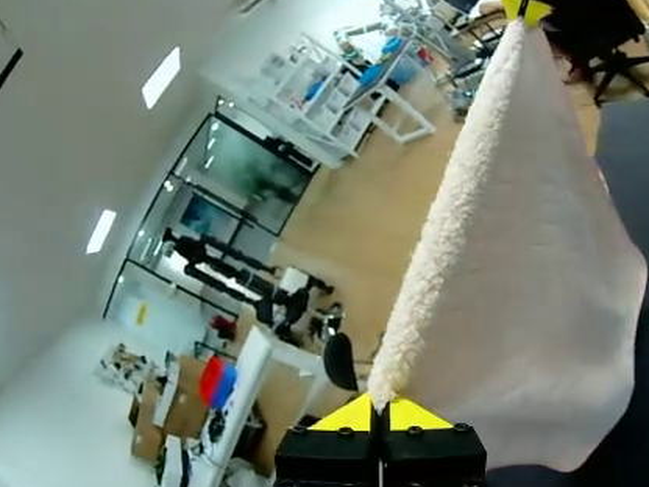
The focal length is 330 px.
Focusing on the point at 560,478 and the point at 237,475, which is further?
the point at 237,475

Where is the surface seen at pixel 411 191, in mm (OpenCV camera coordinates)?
(688, -428, 2580)

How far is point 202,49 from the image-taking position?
2970mm

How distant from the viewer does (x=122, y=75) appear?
197.6 centimetres

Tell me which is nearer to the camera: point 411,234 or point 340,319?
point 411,234

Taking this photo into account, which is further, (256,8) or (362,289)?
(256,8)

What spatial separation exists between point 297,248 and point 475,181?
13.421ft

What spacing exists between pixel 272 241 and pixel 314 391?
10.972 ft

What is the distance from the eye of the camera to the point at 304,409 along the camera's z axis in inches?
76.08

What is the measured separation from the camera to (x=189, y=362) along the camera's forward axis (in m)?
2.723

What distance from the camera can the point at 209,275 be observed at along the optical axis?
9.018ft

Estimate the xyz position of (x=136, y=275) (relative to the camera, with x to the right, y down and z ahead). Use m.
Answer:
(-2.840, 0.414, 4.374)

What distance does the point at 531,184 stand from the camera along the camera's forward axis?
0.132 metres

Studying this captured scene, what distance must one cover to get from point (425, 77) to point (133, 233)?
4522 millimetres

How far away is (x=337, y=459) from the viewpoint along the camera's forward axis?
6.9cm

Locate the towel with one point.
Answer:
[526, 273]

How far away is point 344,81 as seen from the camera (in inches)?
149.79

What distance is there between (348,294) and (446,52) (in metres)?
2.126
